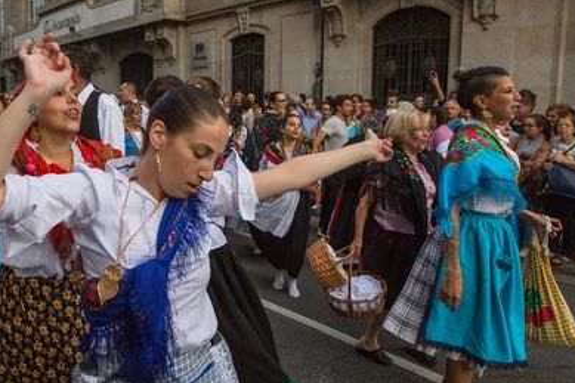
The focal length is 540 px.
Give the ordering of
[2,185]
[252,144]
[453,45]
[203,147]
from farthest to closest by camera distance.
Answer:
[453,45], [252,144], [203,147], [2,185]

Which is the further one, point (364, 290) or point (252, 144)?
point (252, 144)

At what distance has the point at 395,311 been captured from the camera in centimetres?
347

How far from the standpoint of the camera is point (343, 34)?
1201cm

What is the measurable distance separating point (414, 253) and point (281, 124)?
111 inches

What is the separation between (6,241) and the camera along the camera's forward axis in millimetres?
1478

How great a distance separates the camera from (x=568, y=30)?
916 cm

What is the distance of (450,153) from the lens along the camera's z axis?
10.0 feet

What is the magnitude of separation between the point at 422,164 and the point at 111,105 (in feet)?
7.57

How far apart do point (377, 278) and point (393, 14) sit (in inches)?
356

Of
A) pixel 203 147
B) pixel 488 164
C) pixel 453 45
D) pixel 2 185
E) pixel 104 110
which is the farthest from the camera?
pixel 453 45

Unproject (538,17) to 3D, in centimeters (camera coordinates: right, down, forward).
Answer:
(411, -289, 933)

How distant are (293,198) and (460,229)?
110 inches

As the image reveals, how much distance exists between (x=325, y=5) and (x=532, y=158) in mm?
6442

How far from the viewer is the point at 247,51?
47.8 feet

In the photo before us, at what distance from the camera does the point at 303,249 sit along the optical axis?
5.68 metres

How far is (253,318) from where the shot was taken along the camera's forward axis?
3.01m

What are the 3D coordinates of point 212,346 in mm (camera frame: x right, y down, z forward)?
(-246, 503, 1722)

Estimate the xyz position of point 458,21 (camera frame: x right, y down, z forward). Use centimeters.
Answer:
(314, -315, 1029)

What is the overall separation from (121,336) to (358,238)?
278 centimetres

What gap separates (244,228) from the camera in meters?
8.45

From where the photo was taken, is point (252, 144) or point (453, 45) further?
point (453, 45)

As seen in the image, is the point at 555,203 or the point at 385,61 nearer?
the point at 555,203
